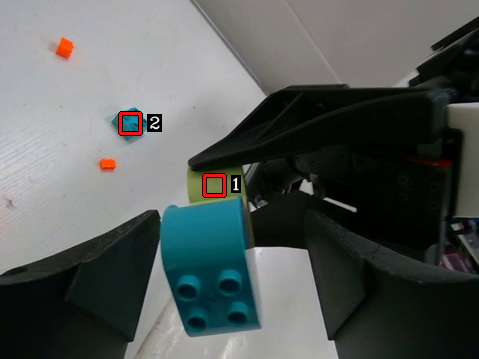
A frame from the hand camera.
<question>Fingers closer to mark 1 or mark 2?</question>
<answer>mark 1</answer>
